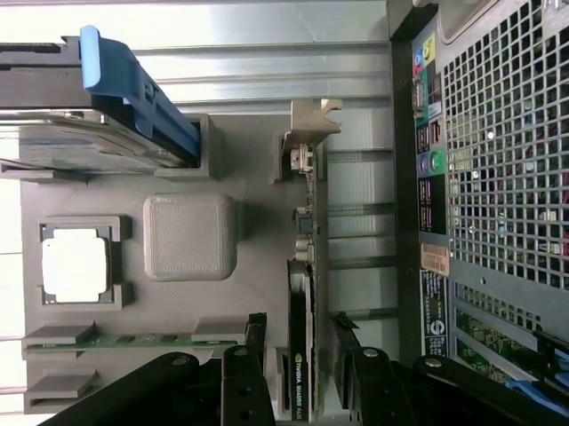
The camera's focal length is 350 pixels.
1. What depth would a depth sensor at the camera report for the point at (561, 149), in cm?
12 cm.
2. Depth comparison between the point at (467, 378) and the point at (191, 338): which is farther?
The point at (191, 338).
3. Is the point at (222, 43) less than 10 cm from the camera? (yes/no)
No.
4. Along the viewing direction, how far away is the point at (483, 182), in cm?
17 cm.
